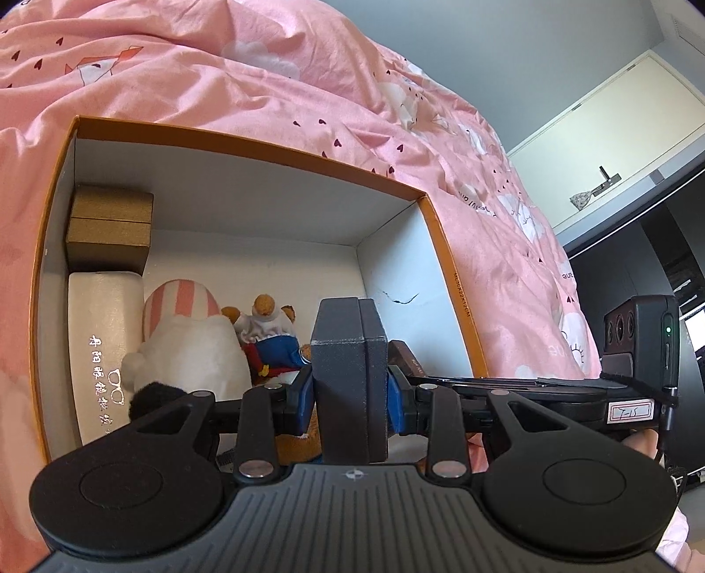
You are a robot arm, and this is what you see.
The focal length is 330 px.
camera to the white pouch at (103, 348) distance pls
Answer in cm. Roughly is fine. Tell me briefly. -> About 15 cm from the camera.
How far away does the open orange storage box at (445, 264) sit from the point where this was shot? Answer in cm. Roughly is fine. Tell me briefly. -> The depth is 29 cm.
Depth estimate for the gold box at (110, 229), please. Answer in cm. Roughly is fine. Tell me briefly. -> 16 cm or so.
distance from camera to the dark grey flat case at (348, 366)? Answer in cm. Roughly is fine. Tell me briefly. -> It's 12 cm away.
